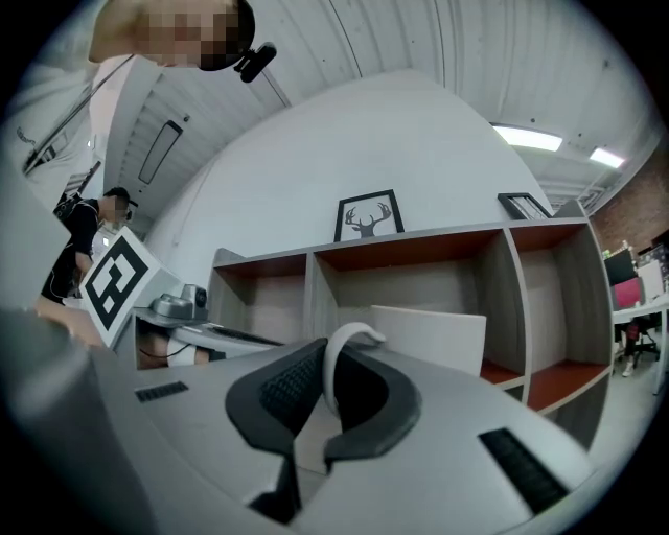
(1) Tell me how much more distant the point at (x=385, y=214) is than the point at (x=248, y=349). [mm]
Solution: 259 mm.
(2) From the camera's viewpoint, is the point at (x=349, y=229) closer in than the point at (x=257, y=200)? Answer yes or no.
Solution: Yes.
(3) Which of the point at (x=443, y=186) and the point at (x=324, y=136) is at the greater distance from the camera?
Solution: The point at (x=324, y=136).
(4) Where along the depth axis is the point at (x=228, y=236), counting from the camera? [mm]
Solution: 614 mm.
